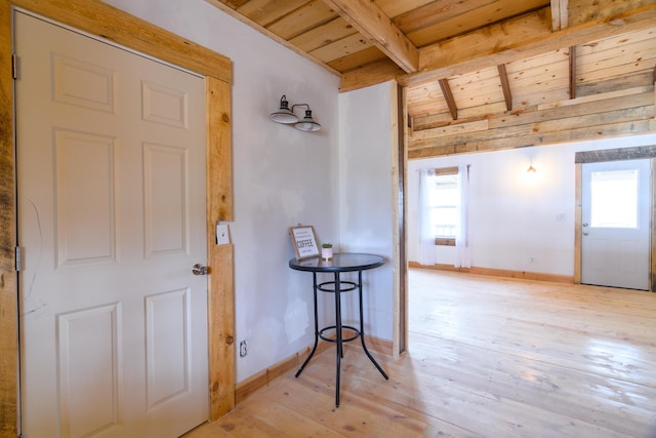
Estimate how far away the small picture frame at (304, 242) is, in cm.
243.2
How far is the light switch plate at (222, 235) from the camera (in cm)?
189.4
